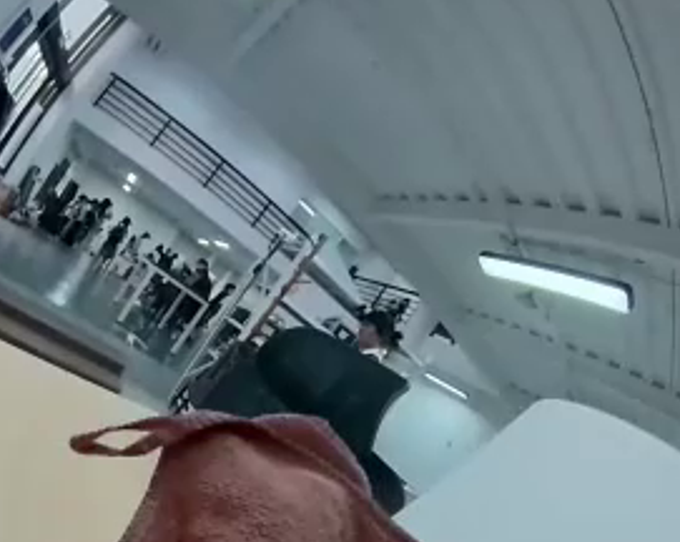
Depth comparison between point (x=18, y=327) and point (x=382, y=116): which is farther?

point (x=382, y=116)

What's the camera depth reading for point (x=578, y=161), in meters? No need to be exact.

2.1

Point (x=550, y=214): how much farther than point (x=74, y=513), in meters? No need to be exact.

2.2

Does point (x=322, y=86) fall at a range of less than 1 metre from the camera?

No.

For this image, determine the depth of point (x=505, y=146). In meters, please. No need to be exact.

2.4

